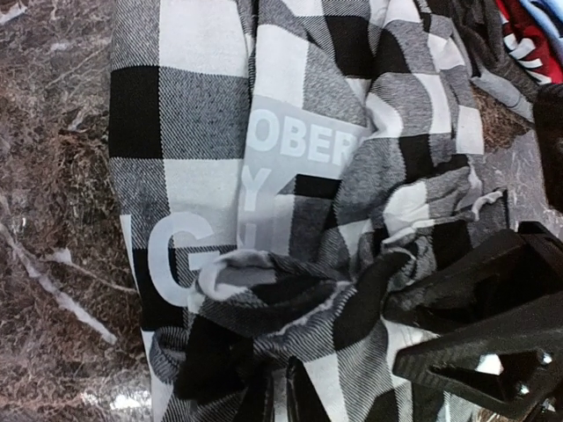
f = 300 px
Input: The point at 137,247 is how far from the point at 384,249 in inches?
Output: 4.0
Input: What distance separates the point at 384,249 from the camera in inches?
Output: 5.0
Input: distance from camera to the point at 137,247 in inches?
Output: 4.0
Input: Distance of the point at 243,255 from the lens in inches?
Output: 4.2
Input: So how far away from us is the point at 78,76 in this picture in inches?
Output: 4.0
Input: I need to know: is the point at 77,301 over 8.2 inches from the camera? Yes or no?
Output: no
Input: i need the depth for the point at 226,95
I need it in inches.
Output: 4.4
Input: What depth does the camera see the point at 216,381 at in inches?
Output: 3.5
